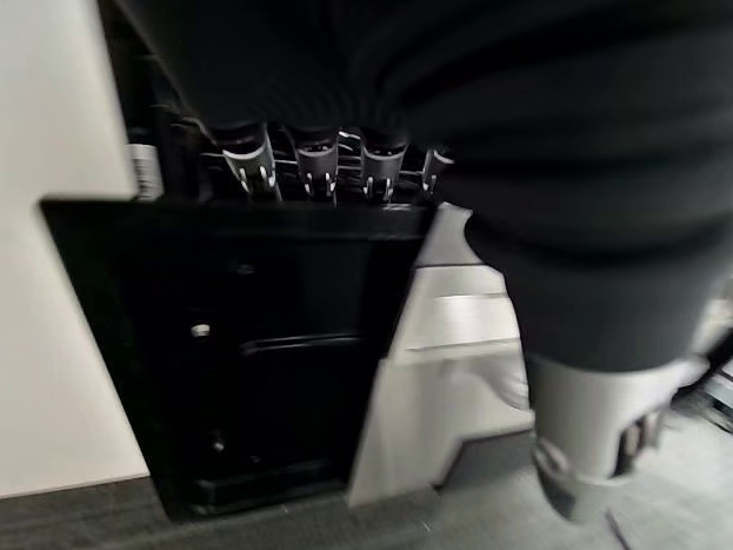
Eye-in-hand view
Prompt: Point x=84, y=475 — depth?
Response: Roughly 52.4 centimeters.

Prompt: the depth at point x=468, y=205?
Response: Roughly 6.8 centimeters.

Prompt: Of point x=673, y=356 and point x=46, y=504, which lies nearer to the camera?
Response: Point x=673, y=356.

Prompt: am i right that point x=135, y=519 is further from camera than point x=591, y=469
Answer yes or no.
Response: Yes.

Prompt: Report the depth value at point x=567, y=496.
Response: Roughly 7.6 centimeters.

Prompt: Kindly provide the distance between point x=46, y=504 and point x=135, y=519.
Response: Roughly 12.7 centimeters.

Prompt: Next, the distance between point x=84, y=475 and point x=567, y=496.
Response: Roughly 67.7 centimeters.

